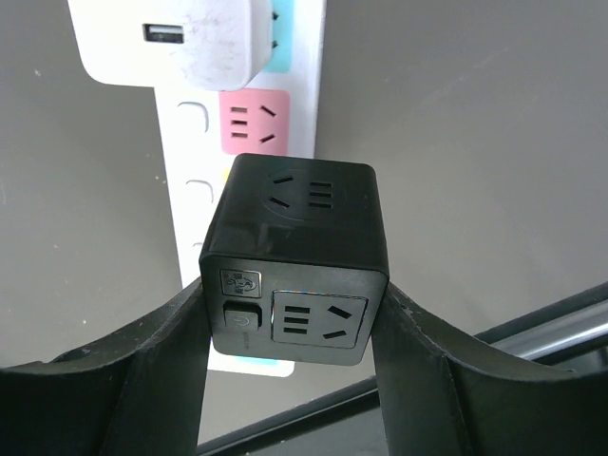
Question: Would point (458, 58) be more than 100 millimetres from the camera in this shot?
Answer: Yes

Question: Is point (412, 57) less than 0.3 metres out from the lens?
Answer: Yes

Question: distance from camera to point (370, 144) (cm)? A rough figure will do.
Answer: About 22 centimetres

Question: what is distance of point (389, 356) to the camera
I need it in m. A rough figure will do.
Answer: About 0.11 metres

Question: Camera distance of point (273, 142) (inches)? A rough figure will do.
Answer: About 7 inches

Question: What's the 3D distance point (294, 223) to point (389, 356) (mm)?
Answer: About 52 millimetres

